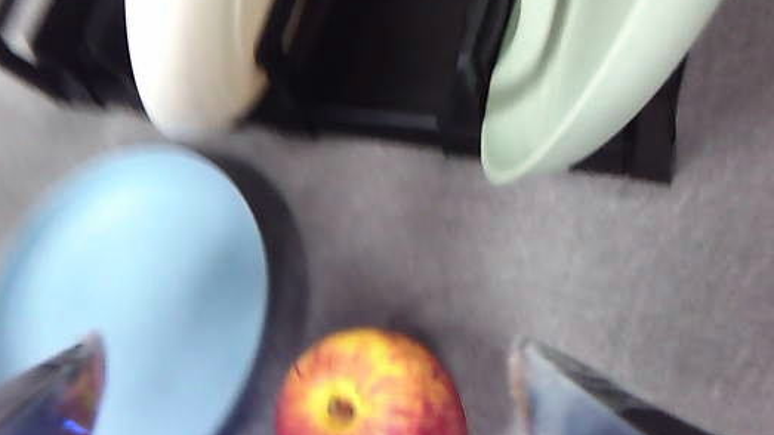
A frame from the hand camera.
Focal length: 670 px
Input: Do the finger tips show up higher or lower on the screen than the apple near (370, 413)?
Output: In the picture, the finger tips appear higher than the apple near (370, 413).
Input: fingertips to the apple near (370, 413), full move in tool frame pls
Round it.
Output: 2 cm to the right, 8 cm down and 9 cm forward, relative to the hand.
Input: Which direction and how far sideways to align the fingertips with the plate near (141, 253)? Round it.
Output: Roughly 10 cm to the left.
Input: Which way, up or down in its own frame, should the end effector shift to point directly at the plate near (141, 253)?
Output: In the gripper's frame, the vertical direction toward the plate near (141, 253) is down.
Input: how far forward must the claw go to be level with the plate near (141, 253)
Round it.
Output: It's 25 cm.
